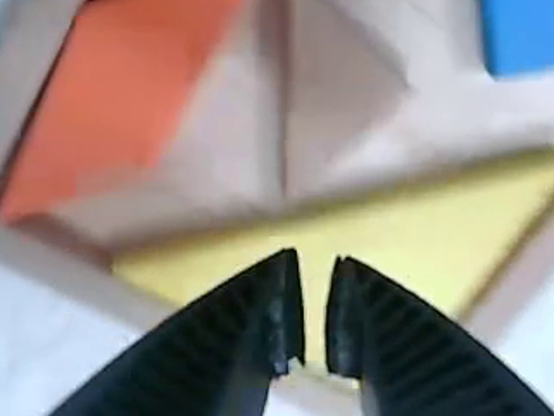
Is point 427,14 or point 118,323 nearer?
point 427,14

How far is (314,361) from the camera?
183 mm

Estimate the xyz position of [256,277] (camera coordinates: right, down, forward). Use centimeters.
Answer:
(-0.3, 1.1, 12.5)

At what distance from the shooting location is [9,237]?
17.0 centimetres

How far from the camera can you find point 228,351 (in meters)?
0.108

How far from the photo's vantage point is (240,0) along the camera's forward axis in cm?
15.0

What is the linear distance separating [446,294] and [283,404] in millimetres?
48

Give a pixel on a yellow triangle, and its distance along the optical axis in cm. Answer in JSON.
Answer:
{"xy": [409, 237], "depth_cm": 16.9}

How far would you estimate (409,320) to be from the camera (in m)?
0.113

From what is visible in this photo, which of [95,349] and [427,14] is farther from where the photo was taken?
[95,349]

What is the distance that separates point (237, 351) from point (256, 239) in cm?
6.5

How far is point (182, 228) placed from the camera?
172 millimetres

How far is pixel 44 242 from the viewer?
171 mm

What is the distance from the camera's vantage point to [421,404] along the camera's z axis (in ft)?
0.310

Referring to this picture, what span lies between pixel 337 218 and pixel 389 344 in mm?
63

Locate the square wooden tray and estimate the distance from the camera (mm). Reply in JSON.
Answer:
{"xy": [11, 97], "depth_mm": 157}

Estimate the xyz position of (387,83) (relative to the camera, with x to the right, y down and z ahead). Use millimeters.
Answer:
(23, -26, 157)
